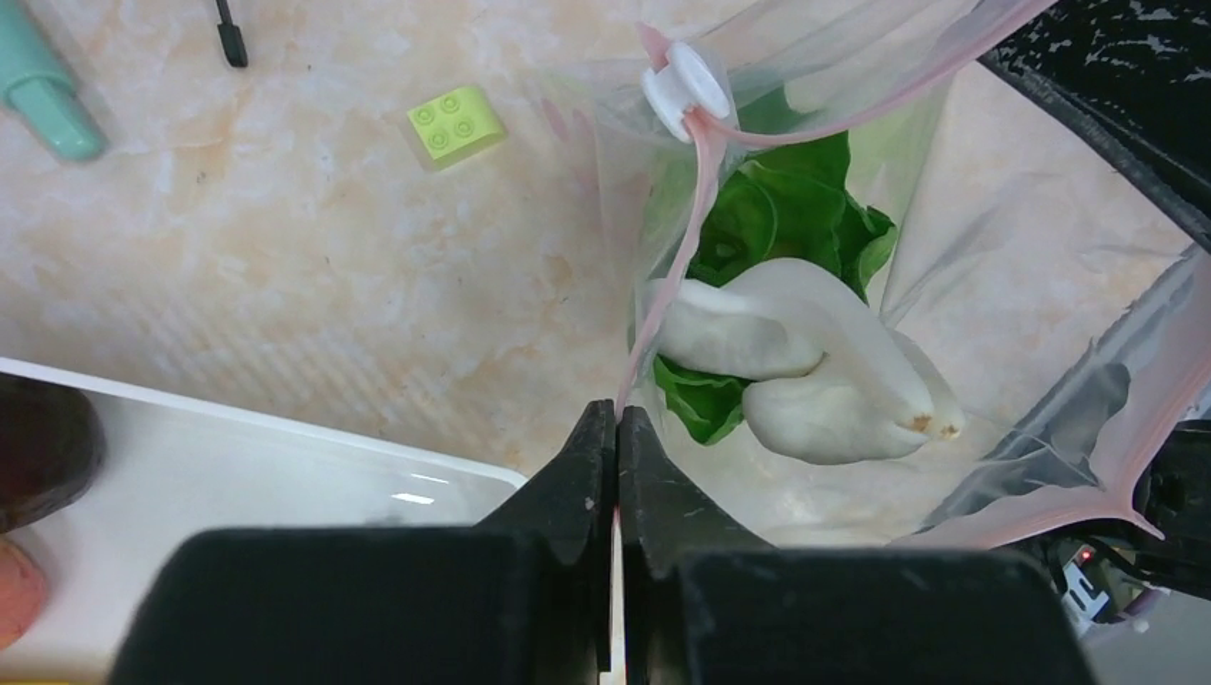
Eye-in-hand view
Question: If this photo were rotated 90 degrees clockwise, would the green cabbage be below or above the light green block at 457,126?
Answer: Below.

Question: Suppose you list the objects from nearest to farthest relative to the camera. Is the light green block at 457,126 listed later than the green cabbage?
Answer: Yes.

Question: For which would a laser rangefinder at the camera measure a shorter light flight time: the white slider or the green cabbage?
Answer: The white slider.

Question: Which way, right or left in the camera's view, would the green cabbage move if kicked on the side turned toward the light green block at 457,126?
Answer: Right.

